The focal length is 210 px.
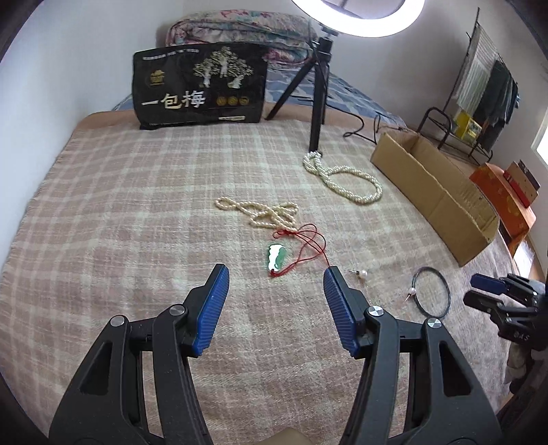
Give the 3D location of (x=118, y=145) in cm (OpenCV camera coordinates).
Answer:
(-25.6, -11.5, 26.1)

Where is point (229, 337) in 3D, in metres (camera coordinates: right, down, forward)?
(-0.034, 0.091, 0.137)

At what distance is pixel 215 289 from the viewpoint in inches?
3.79

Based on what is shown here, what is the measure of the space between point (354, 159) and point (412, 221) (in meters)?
0.14

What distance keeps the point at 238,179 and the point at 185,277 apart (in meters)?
0.13

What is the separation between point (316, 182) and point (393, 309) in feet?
0.60

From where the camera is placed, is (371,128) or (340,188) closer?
(340,188)

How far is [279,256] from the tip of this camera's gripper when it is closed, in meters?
0.06

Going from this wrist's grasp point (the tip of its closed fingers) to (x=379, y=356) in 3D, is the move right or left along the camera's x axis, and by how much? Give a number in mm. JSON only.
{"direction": "right", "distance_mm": 33}

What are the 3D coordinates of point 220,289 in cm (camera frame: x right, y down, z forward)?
(-2.8, 3.8, 10.3)

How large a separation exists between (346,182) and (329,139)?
127mm

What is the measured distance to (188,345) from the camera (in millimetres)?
62

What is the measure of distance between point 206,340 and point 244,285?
9.7cm

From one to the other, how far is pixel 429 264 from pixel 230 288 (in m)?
0.24

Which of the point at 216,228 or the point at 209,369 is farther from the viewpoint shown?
the point at 216,228

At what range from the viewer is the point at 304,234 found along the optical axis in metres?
0.21

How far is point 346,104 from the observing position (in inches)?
24.49

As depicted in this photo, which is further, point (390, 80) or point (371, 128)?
point (390, 80)

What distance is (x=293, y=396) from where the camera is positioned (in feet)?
0.37

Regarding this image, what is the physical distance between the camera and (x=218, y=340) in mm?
133

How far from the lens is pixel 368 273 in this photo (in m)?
0.19

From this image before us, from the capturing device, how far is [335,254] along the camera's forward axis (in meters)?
0.20

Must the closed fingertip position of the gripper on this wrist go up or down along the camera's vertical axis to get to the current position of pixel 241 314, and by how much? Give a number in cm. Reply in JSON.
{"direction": "down", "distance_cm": 4.2}

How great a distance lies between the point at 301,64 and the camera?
87.4 centimetres

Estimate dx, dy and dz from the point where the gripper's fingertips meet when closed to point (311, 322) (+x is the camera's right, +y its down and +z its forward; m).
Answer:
(0.030, 0.053, 0.025)

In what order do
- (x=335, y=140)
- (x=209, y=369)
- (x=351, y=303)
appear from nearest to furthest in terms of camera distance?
(x=351, y=303) → (x=209, y=369) → (x=335, y=140)

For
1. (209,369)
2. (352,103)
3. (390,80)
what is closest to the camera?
(209,369)
